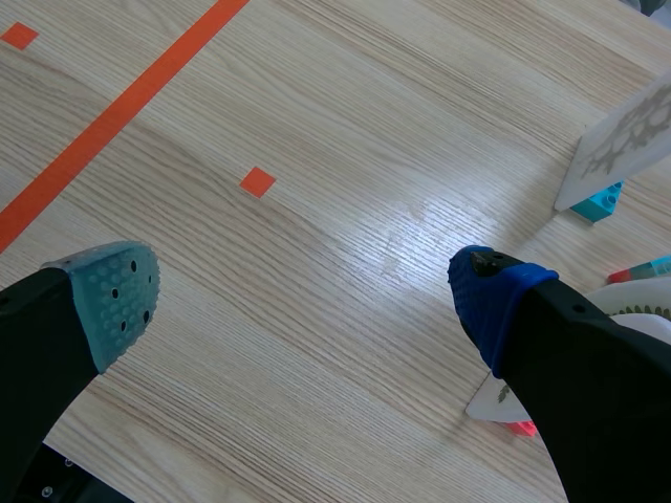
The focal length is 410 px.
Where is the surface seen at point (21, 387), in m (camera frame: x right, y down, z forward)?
(-0.059, 0.025, 0.074)

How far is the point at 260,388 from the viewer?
262 mm

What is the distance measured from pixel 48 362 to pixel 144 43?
0.327 meters

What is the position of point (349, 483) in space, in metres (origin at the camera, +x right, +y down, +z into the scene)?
(0.005, 0.146, 0.253)

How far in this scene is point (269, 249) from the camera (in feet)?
0.956

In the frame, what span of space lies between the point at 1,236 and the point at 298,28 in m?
0.277

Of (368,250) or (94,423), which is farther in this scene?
(368,250)

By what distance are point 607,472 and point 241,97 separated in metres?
0.327

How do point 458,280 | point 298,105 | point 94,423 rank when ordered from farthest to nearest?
1. point 298,105
2. point 94,423
3. point 458,280

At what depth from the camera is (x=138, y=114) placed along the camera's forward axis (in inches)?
12.08

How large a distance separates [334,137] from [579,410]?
0.284 m

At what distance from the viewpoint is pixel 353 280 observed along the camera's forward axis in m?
0.294

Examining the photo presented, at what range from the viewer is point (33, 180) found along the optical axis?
10.98 inches

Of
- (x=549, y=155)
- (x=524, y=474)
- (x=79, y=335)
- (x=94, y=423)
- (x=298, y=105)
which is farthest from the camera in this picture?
(x=549, y=155)

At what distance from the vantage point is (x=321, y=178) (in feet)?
1.034

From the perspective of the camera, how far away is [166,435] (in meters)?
0.245

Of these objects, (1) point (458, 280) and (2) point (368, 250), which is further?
(2) point (368, 250)

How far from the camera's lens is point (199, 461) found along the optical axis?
0.799 feet

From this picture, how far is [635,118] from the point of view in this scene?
0.289 m

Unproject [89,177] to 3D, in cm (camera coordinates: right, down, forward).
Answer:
(-17.7, -5.1, 28.6)

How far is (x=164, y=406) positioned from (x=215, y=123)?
205 millimetres

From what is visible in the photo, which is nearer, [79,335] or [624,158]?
[79,335]

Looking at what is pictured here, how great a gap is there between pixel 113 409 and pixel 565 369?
25.7 centimetres
